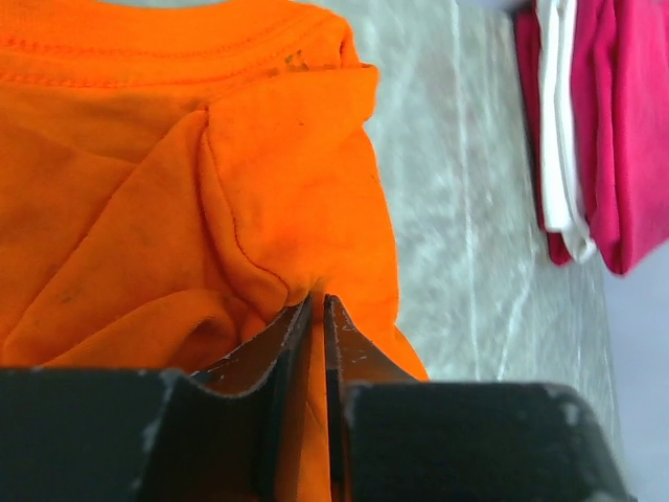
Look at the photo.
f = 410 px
Estimate how far point column 471, row 121 lies from point column 496, row 460 in the physical scene. I need it in metres. Answer in JSON.
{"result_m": 0.28}
Which is farther from the spot the photo was taken from, point column 496, row 460 or point column 554, row 75? Answer in JSON.
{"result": "point column 554, row 75"}
How far away does point column 433, row 286 sit from the point where this was shot? I need it in metres. Answer in JSON.
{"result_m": 0.23}
Is point column 361, row 296 at less than 0.08 meters from the camera? Answer in JSON.
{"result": false}
